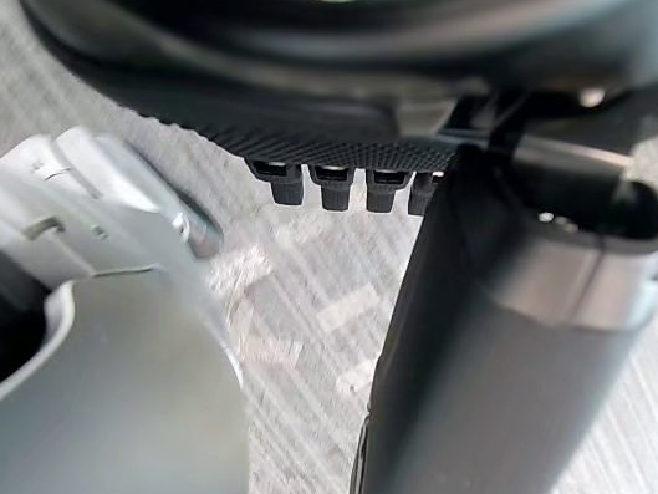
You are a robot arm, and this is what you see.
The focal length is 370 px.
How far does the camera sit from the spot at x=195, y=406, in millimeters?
From the viewpoint of this photo, the spot at x=195, y=406 is 106 millimeters away.
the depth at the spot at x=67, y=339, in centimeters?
The distance from the camera to the spot at x=67, y=339 is 7.8 centimeters.
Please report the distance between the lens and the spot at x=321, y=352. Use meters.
The depth of the spot at x=321, y=352 is 0.644 meters.
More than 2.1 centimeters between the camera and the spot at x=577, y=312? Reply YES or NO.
YES
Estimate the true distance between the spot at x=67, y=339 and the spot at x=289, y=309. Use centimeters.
distance from the spot at x=67, y=339 to the spot at x=289, y=309 is roughly 55.5 centimeters
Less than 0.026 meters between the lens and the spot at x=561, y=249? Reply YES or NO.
NO
